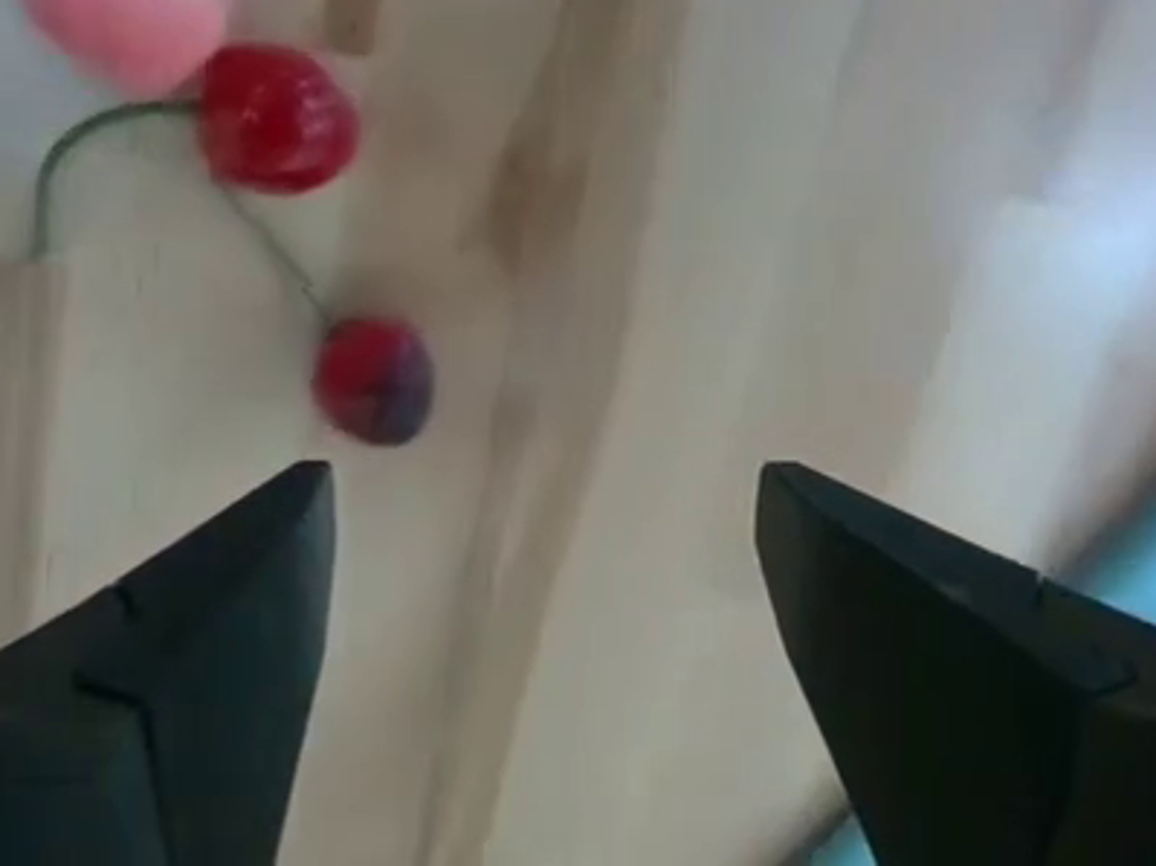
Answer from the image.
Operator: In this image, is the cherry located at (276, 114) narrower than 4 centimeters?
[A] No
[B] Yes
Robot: B
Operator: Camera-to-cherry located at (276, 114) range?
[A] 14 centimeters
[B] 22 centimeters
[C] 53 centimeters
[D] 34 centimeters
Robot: A
